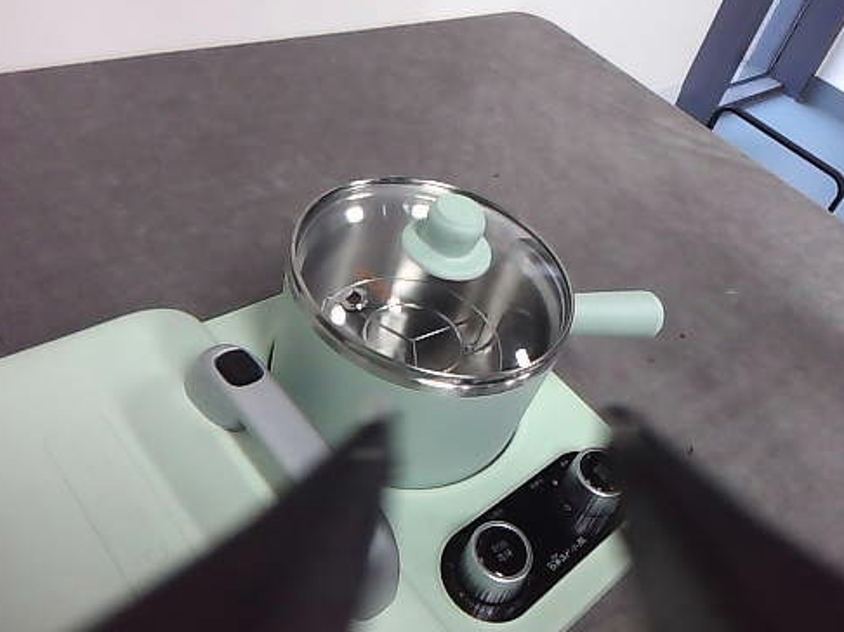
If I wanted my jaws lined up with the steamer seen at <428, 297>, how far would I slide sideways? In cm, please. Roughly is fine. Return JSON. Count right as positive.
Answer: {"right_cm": -4}
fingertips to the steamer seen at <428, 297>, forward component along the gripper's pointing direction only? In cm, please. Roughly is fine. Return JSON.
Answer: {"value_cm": 27}
